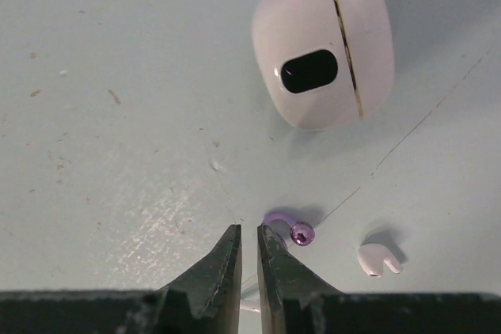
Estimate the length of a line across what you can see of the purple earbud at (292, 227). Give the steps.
Actual size ≈ 2.7 cm
Opposite edges: (269, 213), (312, 240)
Size in pixels = sqrt((312 - 269)^2 + (240 - 213)^2) = 51 px
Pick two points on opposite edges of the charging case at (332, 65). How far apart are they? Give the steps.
Actual size ≈ 4.5 cm
Opposite edges: (259, 65), (393, 65)
Size in pixels = 393 - 259 = 134 px
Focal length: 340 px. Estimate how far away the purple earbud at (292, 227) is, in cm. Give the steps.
Depth = focal length * actual size / size in pixels = 340 * 2.7 / 51 = 18.0 cm
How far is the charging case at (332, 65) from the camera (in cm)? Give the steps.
Depth = focal length * actual size / size in pixels = 340 * 4.5 / 134 = 11.4 cm
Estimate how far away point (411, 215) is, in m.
0.18
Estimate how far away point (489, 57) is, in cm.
12.7
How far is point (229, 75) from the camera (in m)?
0.14
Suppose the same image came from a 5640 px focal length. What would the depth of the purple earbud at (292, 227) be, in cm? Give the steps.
Depth = focal length * actual size / size in pixels = 5640 * 2.7 / 51 = 298.6 cm
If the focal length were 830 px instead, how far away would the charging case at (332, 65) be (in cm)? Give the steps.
Depth = focal length * actual size / size in pixels = 830 * 4.5 / 134 = 27.9 cm
